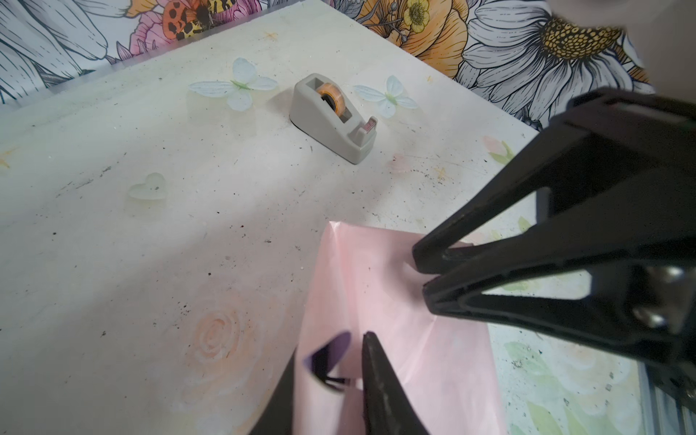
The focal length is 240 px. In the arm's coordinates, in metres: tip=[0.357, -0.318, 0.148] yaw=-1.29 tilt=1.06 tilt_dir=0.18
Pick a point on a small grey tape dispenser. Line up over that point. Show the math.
Small grey tape dispenser: pixel (324, 115)
Where the gripper would land: (307, 367)
Gap right in the image: about 0.001 m
Gap up in the image: about 0.249 m
Image right, in the arm's axes = (cos(yaw), sin(yaw)) = (cos(-1.29), sin(-1.29)) = (0.277, -0.961)
Image up, in the arm's axes = (-sin(yaw), cos(yaw)) = (0.961, 0.277)
Move = gap right * image right + gap up * image up = 0.001 * (0.277, -0.961) + 0.249 * (0.961, 0.277) = (0.240, 0.068) m
Target = tip + move = (0.357, -0.318) + (0.240, 0.068) = (0.597, -0.250) m
Length of the move = sqrt(0.240^2 + 0.068^2) = 0.249 m
Lined up already (within 0.02 m)? 0.249 >= 0.02, so no
